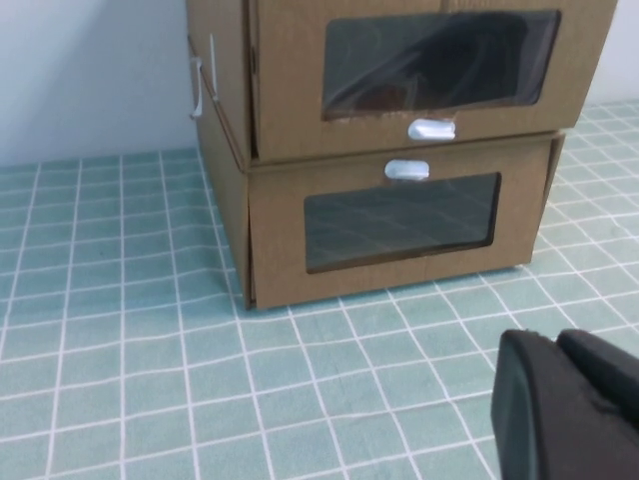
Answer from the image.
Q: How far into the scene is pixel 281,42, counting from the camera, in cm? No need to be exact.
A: 39 centimetres.
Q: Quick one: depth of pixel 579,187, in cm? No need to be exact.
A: 72 centimetres.
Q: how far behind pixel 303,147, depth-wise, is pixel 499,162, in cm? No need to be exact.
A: 7 centimetres.
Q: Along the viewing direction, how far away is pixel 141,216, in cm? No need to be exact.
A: 65 centimetres.
